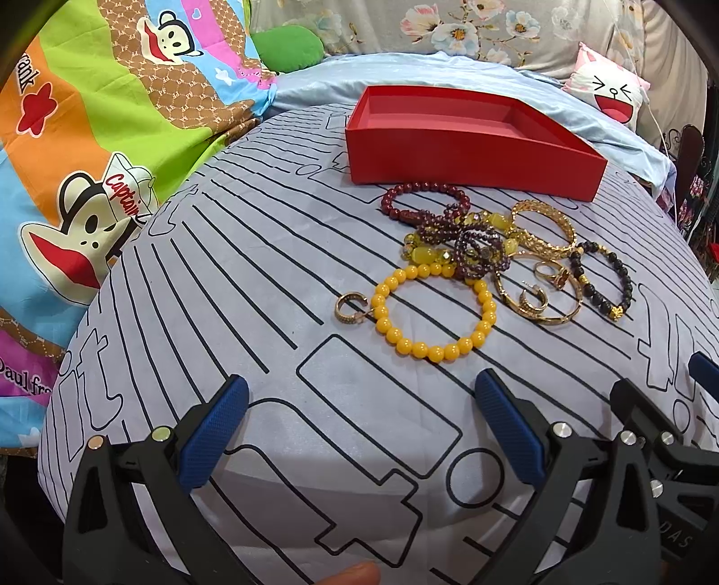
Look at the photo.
camera depth of the empty red box near (468, 155): 7 inches
distance from camera to the point at (524, 375): 4 inches
Distance (the point at (267, 72), the empty red box near (468, 155)): 32 inches
the point at (136, 356) camera depth: 5 inches
distance from camera to the point at (378, 91): 13 inches
estimated depth of the point at (241, 488): 3 inches
sensor-to-point at (430, 183) distance: 8 inches
